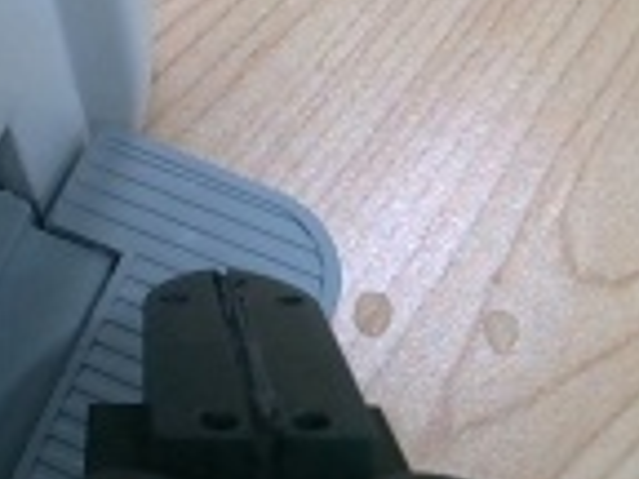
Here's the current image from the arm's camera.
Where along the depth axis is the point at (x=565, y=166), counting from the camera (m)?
Approximately 0.14 m
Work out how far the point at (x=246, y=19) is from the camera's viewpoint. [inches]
Approximately 6 in
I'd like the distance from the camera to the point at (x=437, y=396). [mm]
Approximately 126 mm
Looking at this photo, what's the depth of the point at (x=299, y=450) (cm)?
Approximately 8 cm
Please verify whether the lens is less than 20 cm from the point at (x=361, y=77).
Yes
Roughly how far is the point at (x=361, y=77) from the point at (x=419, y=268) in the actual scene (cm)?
Approximately 3 cm
